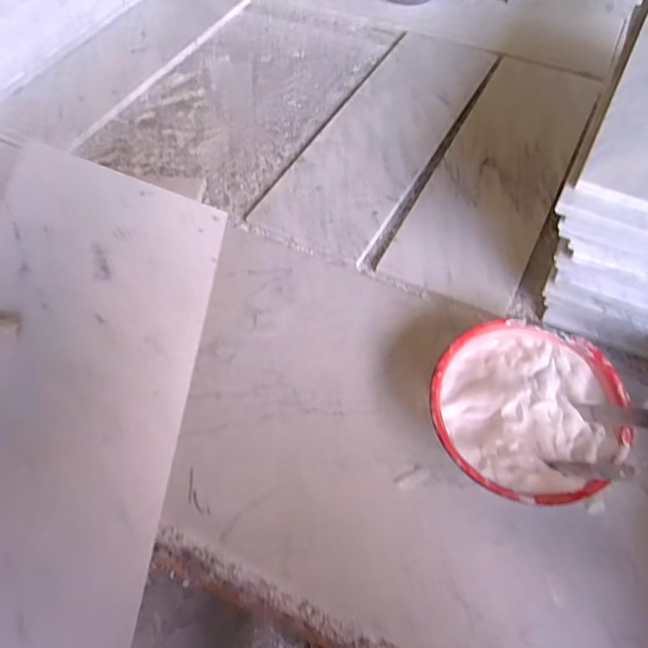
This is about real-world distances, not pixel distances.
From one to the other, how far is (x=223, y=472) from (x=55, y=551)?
0.140 meters

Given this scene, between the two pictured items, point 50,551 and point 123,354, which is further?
point 123,354

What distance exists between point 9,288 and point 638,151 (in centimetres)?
49.8

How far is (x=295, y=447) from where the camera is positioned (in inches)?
17.57

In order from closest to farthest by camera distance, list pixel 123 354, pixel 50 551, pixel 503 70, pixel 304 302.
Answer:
pixel 50 551, pixel 123 354, pixel 304 302, pixel 503 70

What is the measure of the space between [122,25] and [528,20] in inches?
26.94

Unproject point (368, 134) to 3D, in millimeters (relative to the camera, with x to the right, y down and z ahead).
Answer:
(64, -257, 671)

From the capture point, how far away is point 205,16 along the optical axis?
0.881 m

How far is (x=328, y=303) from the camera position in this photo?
526mm

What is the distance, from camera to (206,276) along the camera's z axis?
0.428 metres

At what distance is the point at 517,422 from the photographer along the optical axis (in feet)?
1.287

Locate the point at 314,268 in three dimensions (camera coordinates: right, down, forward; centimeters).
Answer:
(-0.9, -6.1, 55.3)

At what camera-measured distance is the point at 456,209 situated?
59.0 centimetres

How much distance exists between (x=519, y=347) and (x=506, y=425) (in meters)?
0.088

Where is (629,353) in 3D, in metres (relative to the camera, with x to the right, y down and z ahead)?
(0.318, 0.031, 0.470)

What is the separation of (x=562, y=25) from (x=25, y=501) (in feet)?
3.194

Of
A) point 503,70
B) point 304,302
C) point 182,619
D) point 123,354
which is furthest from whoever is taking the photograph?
point 182,619

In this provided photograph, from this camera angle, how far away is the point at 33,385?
348 mm

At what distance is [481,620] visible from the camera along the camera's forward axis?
0.355m

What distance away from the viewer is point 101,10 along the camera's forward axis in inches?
35.04

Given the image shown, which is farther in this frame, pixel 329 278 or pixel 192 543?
pixel 329 278

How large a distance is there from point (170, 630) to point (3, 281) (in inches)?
39.29
